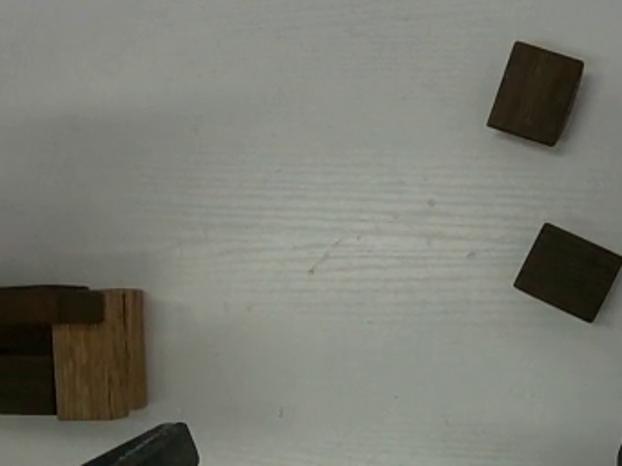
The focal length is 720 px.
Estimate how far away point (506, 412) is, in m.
0.31
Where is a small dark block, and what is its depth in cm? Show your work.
Pixel: (566, 271)
Edge pixels: (530, 254), (608, 291)
Size in the image = sqrt((608 - 530)^2 + (291 - 254)^2) = 86 px
True size: about 3.5 cm
Depth = focal length * true size / size in the image = 720 * 3.5 / 86 = 29.3 cm
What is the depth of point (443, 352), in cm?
31.8
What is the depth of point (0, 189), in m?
0.37
